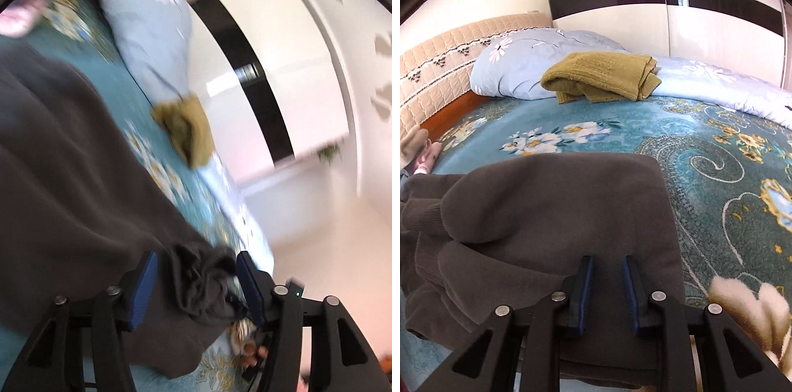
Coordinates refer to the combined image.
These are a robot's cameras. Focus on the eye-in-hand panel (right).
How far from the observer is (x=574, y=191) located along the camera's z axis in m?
0.153

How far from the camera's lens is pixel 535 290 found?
0.113 meters

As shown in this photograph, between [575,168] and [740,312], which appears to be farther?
[575,168]

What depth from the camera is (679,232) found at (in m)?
0.144

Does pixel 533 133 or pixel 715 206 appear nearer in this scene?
pixel 715 206

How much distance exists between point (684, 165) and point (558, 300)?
0.198 metres

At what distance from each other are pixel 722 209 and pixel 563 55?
0.764m

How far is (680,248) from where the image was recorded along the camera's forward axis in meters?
0.133

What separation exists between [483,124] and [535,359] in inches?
27.16

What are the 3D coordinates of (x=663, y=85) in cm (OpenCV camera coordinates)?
(16.2, -28.0, 37.9)

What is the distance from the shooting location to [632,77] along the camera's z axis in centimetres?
35.5

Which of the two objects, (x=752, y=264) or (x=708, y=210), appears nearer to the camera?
(x=752, y=264)

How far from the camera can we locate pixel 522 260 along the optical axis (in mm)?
133

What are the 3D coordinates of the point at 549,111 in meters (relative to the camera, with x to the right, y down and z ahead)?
(-0.122, -0.223, 0.439)

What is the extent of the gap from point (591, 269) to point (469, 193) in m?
0.124

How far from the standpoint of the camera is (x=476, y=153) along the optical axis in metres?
0.359

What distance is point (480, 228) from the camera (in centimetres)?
13.8
